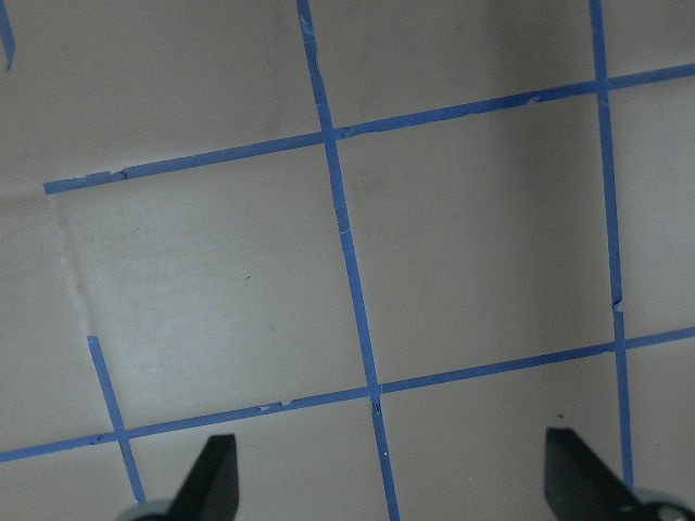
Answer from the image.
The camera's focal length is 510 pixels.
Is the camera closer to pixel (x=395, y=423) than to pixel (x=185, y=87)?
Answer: no
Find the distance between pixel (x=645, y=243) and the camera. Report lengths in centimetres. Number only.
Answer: 45.8
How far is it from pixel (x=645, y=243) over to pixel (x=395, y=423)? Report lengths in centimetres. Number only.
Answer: 28.5
